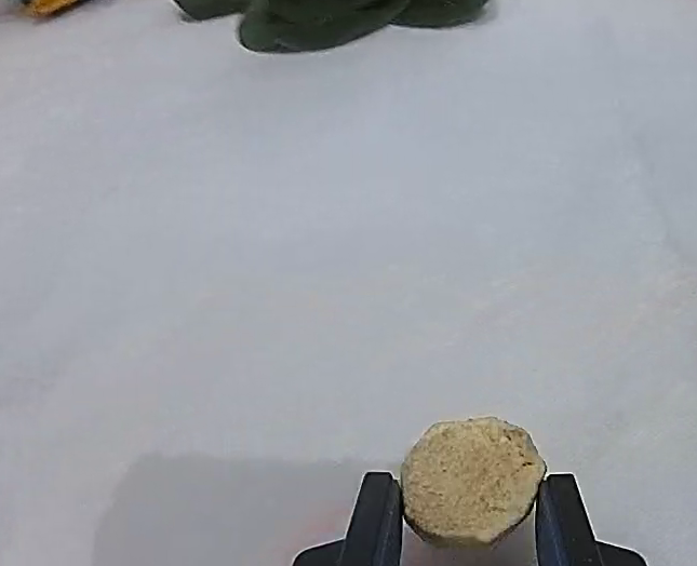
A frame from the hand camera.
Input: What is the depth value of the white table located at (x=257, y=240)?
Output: 20.7 centimetres
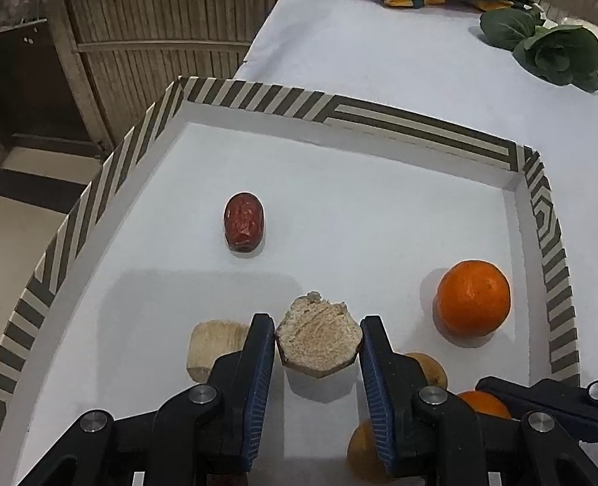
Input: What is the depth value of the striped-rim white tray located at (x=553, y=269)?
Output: 14.3 centimetres
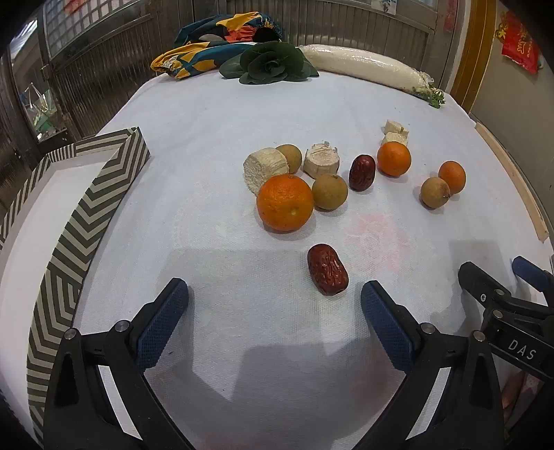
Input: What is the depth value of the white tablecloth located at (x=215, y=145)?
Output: 19.0 centimetres
